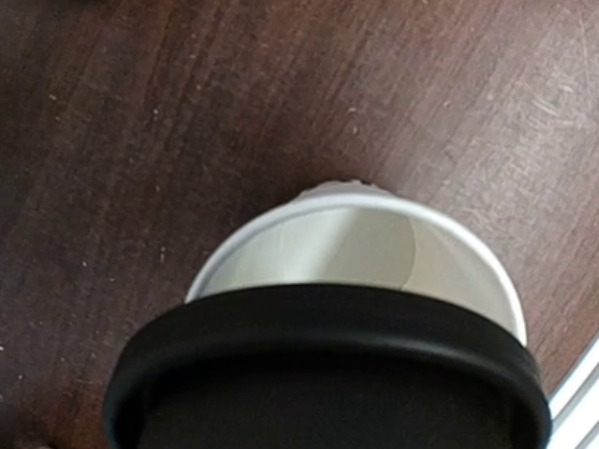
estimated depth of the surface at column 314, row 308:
2.4 inches
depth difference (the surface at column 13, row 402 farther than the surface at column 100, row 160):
1.7 inches
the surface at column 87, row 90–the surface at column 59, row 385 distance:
6.6 inches
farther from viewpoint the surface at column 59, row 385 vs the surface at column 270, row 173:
the surface at column 59, row 385
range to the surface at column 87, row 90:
8.4 inches
